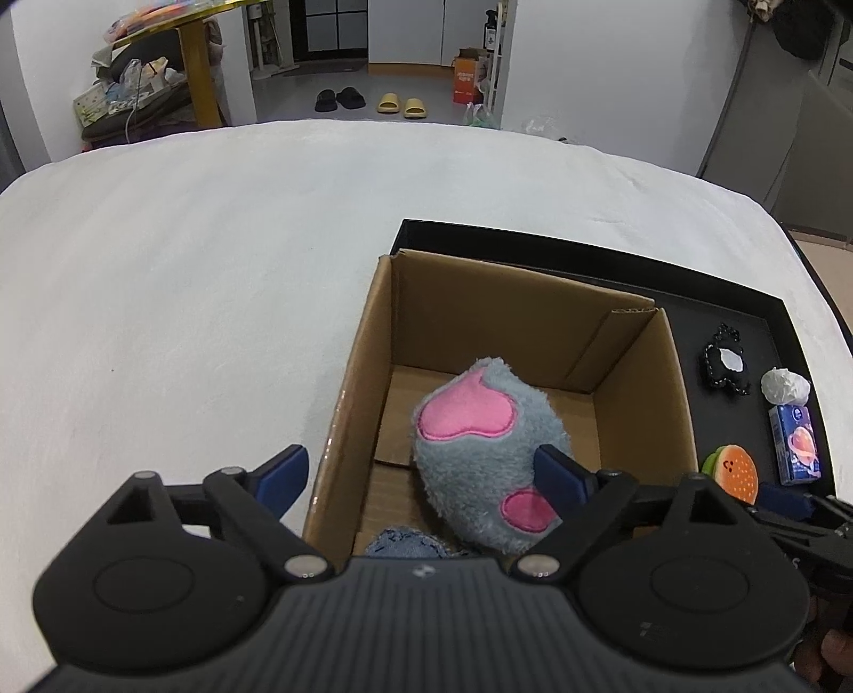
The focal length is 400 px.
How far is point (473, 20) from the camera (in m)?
1.770
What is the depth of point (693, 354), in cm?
29.0
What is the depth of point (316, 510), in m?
0.124
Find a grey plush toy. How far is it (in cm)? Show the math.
Location: (481, 427)
Edge pixels: (431, 504), (557, 417)
Size in the image = √((557 - 431)² + (504 - 417)²) = 153 px
True size ≈ 6.7 cm
Depth = focal length · true size / size in the image = 400 · 6.7 / 153 = 17.5 cm
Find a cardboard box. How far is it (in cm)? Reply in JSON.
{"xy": [596, 347], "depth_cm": 22.0}
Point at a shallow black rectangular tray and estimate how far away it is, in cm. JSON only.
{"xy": [697, 301], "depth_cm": 32.6}
